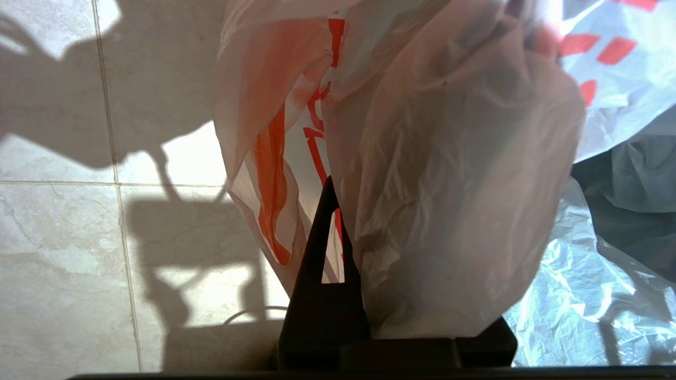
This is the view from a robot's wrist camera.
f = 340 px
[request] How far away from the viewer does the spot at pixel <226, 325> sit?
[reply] Looking through the camera, the spot at pixel <226, 325> is about 0.451 m away.
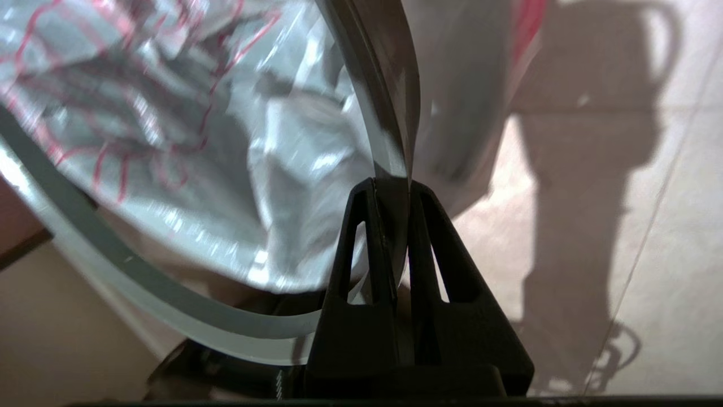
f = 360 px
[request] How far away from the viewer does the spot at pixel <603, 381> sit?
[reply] Looking through the camera, the spot at pixel <603, 381> is about 0.554 m away.
